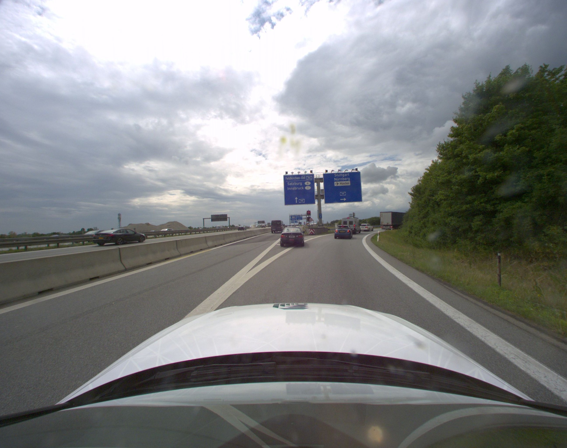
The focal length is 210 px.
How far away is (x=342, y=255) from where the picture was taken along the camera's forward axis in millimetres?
10394

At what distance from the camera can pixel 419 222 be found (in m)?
17.4

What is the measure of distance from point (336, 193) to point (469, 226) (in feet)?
95.3

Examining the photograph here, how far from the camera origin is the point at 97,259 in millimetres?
6613

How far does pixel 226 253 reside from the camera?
38.2ft

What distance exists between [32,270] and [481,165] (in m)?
17.7

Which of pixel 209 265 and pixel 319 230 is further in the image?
pixel 319 230

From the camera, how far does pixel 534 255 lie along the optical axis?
7.60 metres

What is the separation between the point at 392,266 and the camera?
24.5ft

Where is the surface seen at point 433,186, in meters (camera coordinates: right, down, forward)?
(10.67, -2.59, 15.54)

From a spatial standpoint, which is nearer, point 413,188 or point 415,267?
point 415,267

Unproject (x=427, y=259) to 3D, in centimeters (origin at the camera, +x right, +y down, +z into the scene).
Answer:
(552, 144, 834)

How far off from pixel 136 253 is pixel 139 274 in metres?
1.80

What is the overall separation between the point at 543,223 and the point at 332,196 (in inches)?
1252

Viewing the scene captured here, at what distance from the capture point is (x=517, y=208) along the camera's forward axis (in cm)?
863

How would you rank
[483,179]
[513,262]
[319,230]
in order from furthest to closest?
[319,230] > [483,179] > [513,262]

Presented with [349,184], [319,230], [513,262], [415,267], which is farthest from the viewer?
[349,184]

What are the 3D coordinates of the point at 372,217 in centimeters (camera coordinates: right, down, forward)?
(2807, -170, 6968)

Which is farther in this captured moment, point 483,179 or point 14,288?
point 483,179

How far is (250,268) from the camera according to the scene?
7.40 metres

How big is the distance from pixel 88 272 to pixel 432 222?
18356 mm

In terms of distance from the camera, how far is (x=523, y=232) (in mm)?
8033

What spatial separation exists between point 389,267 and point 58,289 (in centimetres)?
954
